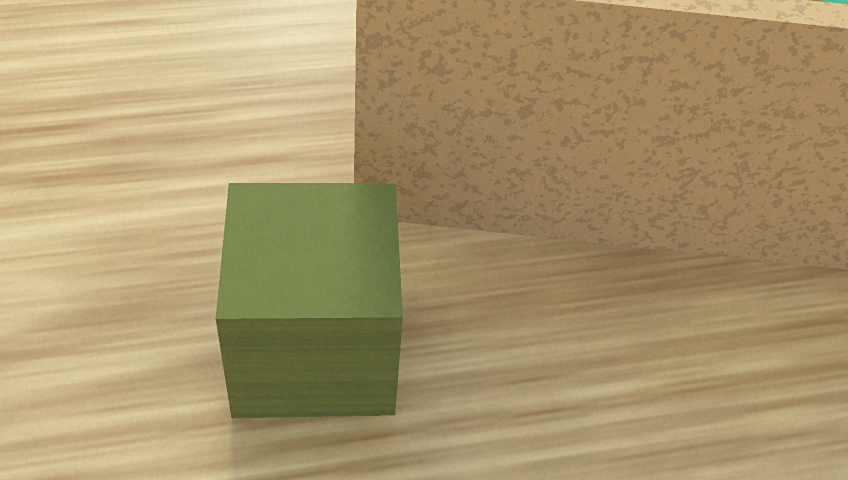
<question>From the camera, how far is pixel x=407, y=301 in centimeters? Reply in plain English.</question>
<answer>In camera coordinates, pixel x=407, y=301 has a depth of 24.9 cm.</answer>
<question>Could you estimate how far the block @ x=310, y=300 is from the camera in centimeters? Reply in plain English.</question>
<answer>Measured from the camera, the block @ x=310, y=300 is 20.0 cm away.</answer>
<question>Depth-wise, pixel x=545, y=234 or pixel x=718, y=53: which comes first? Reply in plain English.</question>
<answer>When pixel x=545, y=234 and pixel x=718, y=53 are compared by distance to the camera, the closer is pixel x=718, y=53.</answer>
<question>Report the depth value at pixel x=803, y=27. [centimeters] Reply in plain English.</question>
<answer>The depth of pixel x=803, y=27 is 20.9 cm.</answer>
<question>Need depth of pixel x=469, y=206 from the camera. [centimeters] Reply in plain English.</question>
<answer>From the lens, pixel x=469, y=206 is about 25.9 cm away.</answer>
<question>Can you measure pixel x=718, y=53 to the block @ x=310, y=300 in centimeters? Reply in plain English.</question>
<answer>A string stretched from pixel x=718, y=53 to the block @ x=310, y=300 would measure 10.3 cm.</answer>
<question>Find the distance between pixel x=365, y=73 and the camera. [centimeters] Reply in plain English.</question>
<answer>Pixel x=365, y=73 appears at a camera distance of 22.9 cm.</answer>
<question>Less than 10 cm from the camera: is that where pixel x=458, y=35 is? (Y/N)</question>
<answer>N</answer>
